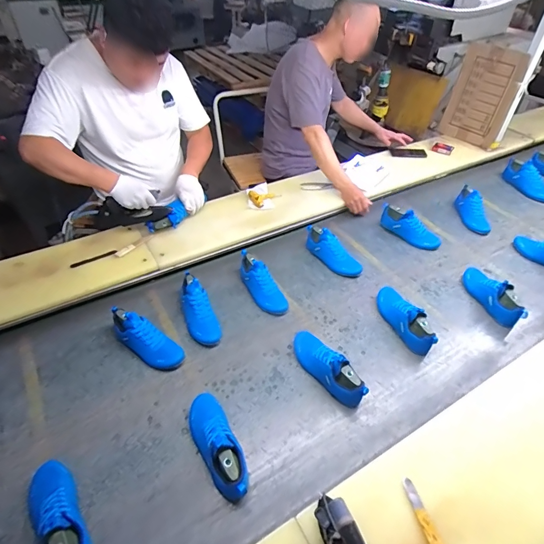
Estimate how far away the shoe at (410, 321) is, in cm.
102.0
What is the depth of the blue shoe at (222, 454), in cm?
76.2
